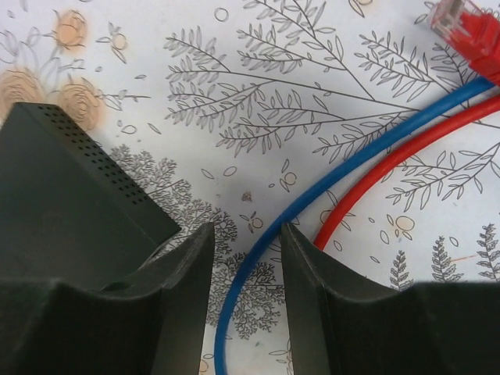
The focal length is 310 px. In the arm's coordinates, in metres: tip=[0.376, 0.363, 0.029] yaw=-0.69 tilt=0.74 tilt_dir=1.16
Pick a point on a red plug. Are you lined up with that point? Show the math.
Red plug: at (471, 30)
Where the gripper would land, going straight down: (252, 225)
Error right in the picture ≈ 0.085 m
Error up in the picture ≈ 0.081 m
Picture right, in the arm's axes = (cos(yaw), sin(yaw)) = (cos(-0.69), sin(-0.69)) = (0.771, -0.637)
Picture up, in the arm's axes = (-sin(yaw), cos(yaw)) = (0.637, 0.771)
Move = error right · picture right + error up · picture up = 0.085 · (0.771, -0.637) + 0.081 · (0.637, 0.771) = (0.117, 0.008) m
New position = tip + move = (0.376, 0.363) + (0.117, 0.008) = (0.493, 0.371) m
Distance to move = √(0.117² + 0.008²) = 0.117 m
Lined up (within 0.02 m)? 0.117 ≥ 0.02, so no
